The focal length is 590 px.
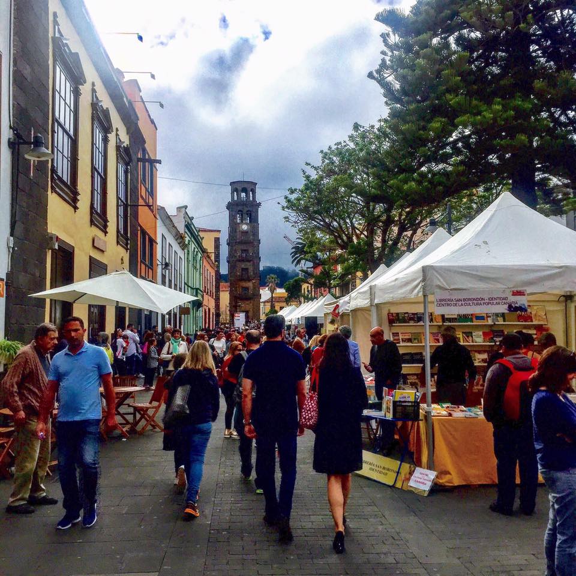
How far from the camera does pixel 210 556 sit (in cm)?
476

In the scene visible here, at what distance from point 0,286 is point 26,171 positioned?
243cm

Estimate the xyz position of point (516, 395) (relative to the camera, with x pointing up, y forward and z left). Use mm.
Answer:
(-1040, 5734, -2210)

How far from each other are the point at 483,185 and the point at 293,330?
97.9 feet

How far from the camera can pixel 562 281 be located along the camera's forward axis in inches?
266

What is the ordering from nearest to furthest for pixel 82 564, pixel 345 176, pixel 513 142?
pixel 82 564 → pixel 513 142 → pixel 345 176

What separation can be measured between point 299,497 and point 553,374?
352cm

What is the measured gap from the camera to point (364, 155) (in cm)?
1867

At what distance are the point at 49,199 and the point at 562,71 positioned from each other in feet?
40.9

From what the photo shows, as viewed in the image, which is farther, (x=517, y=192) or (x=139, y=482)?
(x=517, y=192)

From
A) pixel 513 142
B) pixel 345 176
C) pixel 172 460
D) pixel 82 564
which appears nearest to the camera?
pixel 82 564

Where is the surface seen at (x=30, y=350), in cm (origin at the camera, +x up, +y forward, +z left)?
(-66, 621, 269)

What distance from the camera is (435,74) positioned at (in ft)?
51.4

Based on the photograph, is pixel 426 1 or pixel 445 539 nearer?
pixel 445 539

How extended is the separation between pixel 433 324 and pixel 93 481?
8161 mm

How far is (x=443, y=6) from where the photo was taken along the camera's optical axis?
15688 mm

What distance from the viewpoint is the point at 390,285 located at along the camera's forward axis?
7.96 m

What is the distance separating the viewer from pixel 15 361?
6.09 metres

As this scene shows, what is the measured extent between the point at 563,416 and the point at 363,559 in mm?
1964

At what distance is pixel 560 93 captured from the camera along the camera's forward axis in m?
14.5

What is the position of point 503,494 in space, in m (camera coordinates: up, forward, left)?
(-2.06, 5.91, -2.15)

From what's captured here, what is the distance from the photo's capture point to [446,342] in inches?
358

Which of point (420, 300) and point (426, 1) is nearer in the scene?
point (420, 300)
